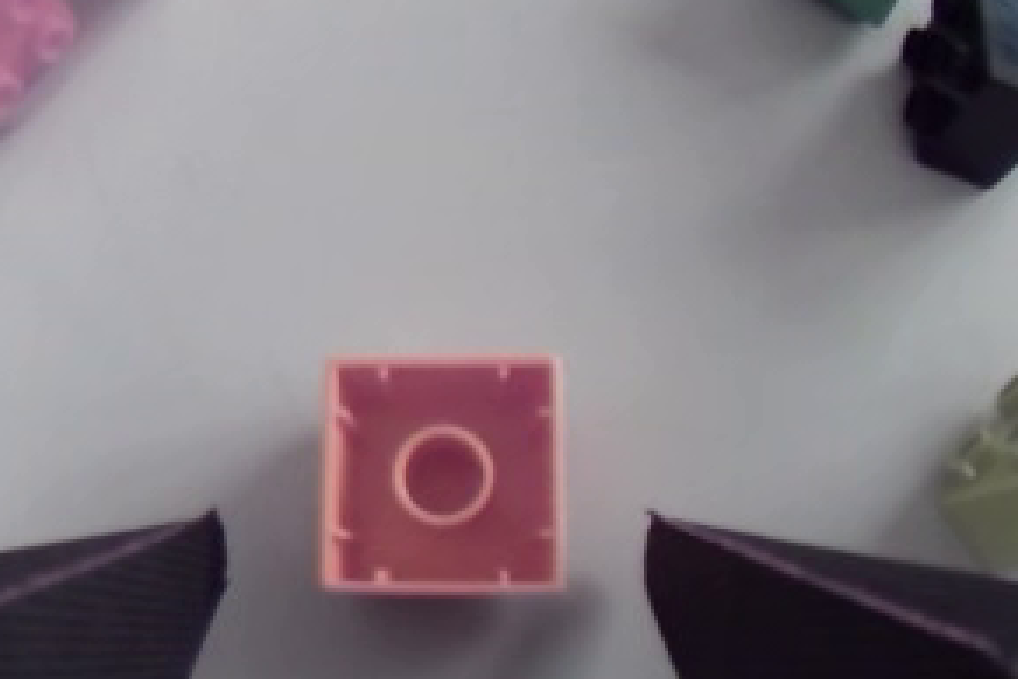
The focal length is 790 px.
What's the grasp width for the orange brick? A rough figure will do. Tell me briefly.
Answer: Around 3cm, I'd say.
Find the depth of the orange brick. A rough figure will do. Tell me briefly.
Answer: Roughly 11cm from the viewpoint.
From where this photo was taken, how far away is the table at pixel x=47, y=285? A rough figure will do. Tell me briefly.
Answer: Looks like 14cm.
